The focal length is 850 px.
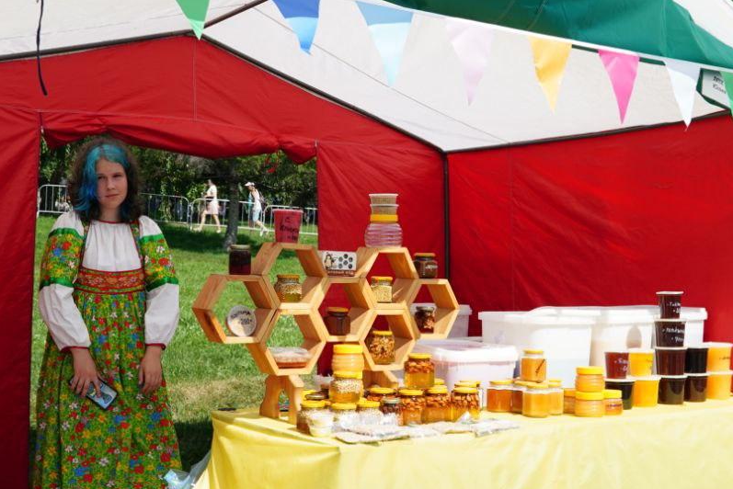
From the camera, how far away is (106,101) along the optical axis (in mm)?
4137

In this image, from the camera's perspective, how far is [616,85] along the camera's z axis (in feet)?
9.29

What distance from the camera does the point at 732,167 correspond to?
3620 mm

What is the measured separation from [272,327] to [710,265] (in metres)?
2.07

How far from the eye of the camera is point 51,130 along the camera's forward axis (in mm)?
3982

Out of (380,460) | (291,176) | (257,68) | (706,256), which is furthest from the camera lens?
(291,176)

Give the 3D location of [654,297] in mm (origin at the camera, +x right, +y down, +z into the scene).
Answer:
(1403, 259, 4134)

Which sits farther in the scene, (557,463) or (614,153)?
(614,153)

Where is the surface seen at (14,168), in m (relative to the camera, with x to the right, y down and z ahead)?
(-1.60, -0.34, 3.88)

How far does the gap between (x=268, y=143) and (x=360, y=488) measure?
268 cm

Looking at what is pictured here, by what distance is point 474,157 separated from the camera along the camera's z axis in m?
5.30

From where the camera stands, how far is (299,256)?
3005 millimetres

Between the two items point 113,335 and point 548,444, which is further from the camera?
point 113,335

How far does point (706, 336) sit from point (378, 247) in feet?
5.33

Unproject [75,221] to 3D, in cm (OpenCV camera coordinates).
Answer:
(-108, -9, 316)

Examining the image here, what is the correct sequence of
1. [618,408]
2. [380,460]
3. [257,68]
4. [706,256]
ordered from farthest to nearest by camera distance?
1. [257,68]
2. [706,256]
3. [618,408]
4. [380,460]

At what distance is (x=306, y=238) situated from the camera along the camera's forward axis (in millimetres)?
16840

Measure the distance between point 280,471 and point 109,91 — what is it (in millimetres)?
2446

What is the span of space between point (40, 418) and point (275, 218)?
1.25 meters

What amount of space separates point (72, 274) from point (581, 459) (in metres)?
1.91

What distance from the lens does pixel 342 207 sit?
4939mm

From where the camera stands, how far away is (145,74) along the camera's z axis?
4251 mm
